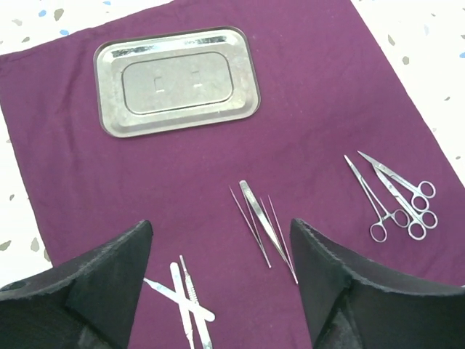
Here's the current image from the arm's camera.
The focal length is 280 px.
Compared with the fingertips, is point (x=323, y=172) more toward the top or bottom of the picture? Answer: Top.
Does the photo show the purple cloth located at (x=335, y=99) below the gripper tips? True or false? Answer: False.
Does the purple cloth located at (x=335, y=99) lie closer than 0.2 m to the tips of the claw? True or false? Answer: False.
